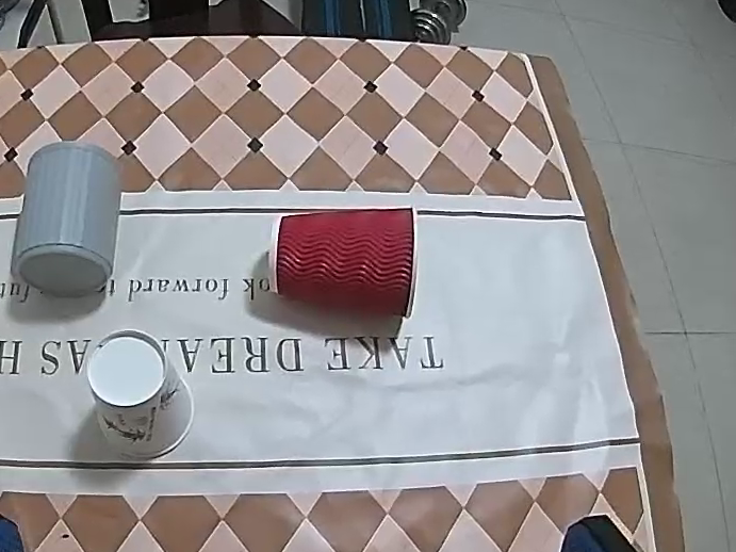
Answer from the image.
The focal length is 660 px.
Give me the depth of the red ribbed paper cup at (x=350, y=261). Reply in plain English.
Its depth is about 476mm.

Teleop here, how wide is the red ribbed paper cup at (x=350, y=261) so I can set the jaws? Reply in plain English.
Something like 74mm.

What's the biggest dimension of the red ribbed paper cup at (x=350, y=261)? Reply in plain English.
around 106mm

